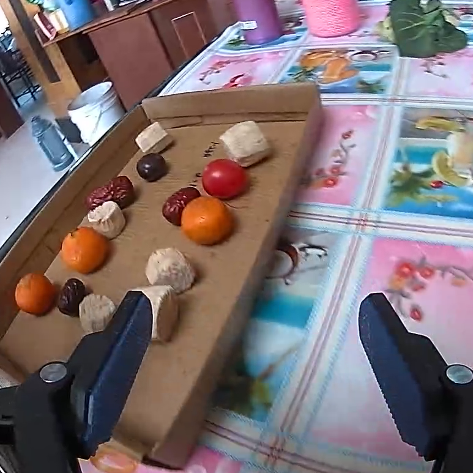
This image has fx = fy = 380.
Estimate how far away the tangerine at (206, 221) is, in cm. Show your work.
Actual size ≈ 3.4 cm
Edge pixels: (188, 203), (224, 239)
Apparent size = √((224 - 188)² + (239 - 203)²) = 51 px
Depth = focal length × actual size / apparent size = 380 × 3.4 / 51 = 25.3 cm
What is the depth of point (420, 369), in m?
0.07
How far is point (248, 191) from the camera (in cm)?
28.6
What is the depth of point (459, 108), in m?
0.29
